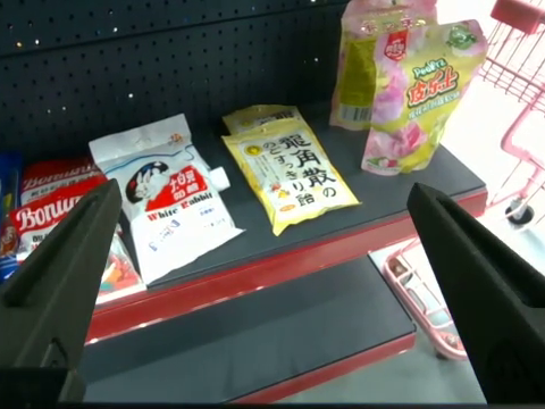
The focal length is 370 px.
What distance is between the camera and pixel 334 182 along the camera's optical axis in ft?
1.75

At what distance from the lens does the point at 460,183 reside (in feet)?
1.89

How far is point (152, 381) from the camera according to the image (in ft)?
2.29

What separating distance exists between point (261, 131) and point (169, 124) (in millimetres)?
143

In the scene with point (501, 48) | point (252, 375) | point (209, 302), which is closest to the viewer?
point (209, 302)

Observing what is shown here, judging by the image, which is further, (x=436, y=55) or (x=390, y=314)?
(x=390, y=314)

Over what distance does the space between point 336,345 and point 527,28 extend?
0.61 meters

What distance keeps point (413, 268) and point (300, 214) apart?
59.6 centimetres

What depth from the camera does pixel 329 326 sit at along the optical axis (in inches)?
31.88

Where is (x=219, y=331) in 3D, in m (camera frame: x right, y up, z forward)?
(-0.115, -0.268, 0.775)

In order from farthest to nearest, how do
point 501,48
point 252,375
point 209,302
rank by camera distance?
1. point 252,375
2. point 501,48
3. point 209,302

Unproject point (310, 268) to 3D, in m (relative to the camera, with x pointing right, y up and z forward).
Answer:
(0.048, -0.086, 0.501)

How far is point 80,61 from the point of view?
1.576 ft

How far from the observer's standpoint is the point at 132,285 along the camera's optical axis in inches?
16.30

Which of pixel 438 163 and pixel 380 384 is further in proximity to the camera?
pixel 380 384

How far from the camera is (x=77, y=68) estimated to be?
0.49 meters

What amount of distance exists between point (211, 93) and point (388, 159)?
0.29 m

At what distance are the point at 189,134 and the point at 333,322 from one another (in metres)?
0.52

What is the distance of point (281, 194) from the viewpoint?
0.50 meters

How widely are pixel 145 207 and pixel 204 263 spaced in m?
0.10

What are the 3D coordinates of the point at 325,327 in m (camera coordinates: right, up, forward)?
(0.109, -0.264, 0.807)

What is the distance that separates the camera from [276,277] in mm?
484

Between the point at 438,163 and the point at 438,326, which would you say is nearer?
the point at 438,163
